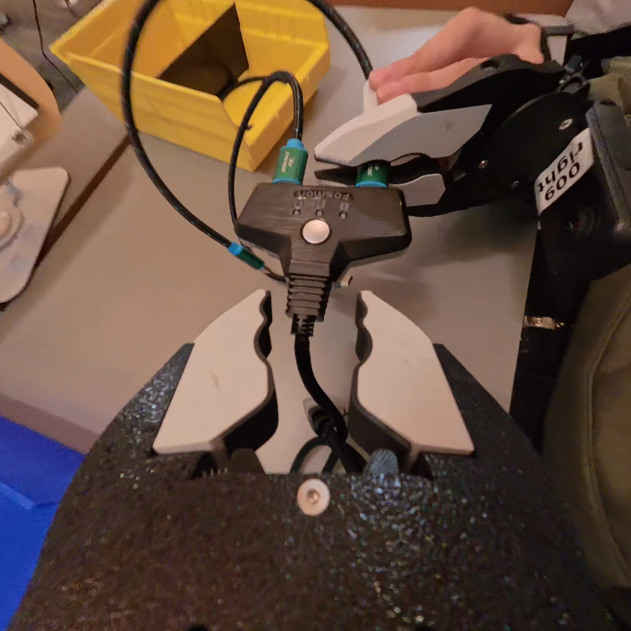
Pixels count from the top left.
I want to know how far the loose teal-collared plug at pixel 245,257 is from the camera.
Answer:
22.8 cm
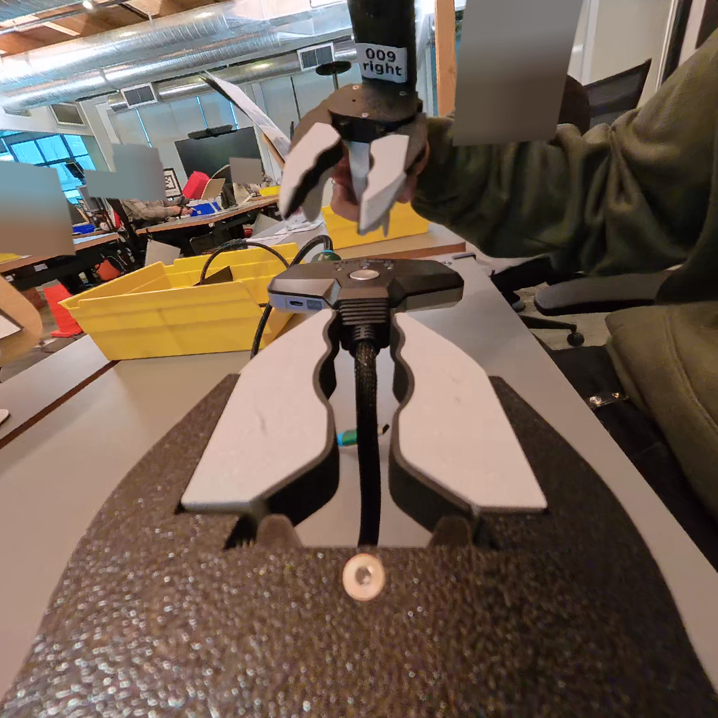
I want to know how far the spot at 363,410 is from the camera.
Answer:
11.9 cm
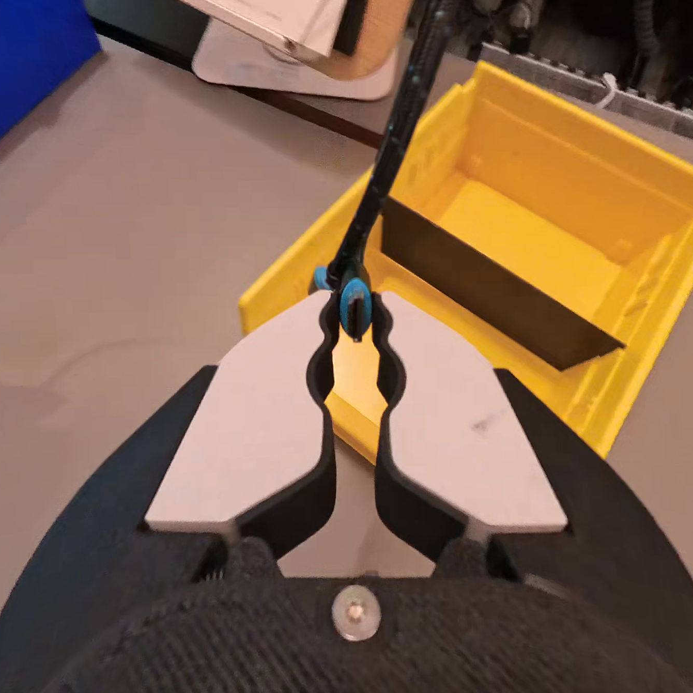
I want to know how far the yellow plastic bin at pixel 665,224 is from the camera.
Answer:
32.1 cm
